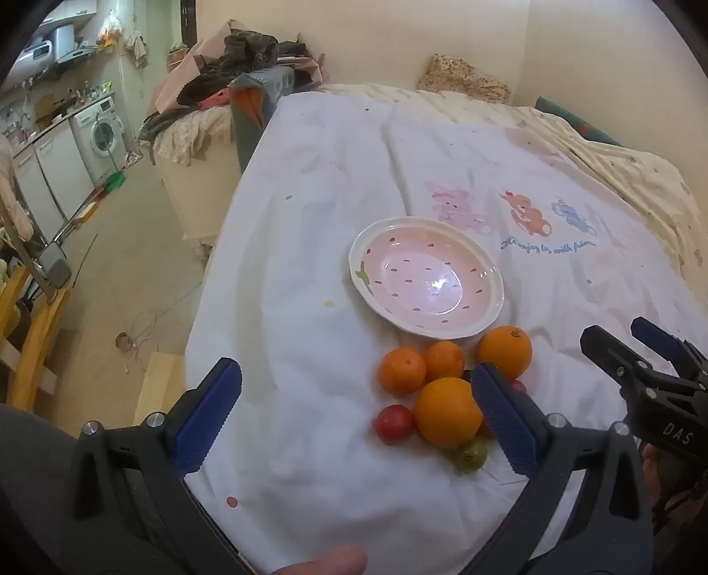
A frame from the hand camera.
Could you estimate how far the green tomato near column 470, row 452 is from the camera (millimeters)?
176
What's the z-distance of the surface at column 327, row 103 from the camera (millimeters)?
650
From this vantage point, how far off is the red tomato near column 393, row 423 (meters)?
0.195
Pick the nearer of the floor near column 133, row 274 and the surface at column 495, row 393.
surface at column 495, row 393
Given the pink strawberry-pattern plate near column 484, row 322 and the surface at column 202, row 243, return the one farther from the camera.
surface at column 202, row 243
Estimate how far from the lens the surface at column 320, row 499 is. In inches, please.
6.2
